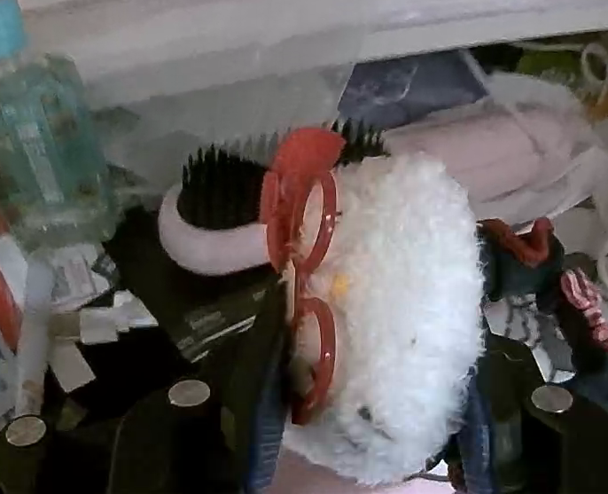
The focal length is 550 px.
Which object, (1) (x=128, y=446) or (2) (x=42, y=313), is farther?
(2) (x=42, y=313)

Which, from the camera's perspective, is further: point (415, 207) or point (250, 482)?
point (415, 207)

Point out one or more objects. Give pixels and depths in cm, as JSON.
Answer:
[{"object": "plush toy", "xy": [408, 314], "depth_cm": 9.2}, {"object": "black-bristled brush", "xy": [222, 207], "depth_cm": 20.2}, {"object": "teal-capped bottle", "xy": [31, 137], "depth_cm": 19.1}]

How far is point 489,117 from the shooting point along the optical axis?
0.785 feet

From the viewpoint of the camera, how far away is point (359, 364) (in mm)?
90

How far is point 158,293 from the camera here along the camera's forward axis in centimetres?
21.3

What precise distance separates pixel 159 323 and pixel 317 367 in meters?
0.126

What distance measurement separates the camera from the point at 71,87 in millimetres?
187

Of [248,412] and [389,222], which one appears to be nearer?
[248,412]

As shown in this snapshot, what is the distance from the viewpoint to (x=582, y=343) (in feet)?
0.384

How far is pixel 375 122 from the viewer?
0.241 meters

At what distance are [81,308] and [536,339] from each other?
18.2 cm

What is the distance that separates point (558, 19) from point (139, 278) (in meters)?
0.217

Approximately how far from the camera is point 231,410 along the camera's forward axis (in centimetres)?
8.3

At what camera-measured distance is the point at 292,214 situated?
12.0 cm

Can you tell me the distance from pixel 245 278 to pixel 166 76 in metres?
0.086

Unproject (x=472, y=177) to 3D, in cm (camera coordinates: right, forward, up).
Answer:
(7.3, 22.8, 2.9)

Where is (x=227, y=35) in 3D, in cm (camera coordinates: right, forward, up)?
(-3.2, 20.3, 8.2)
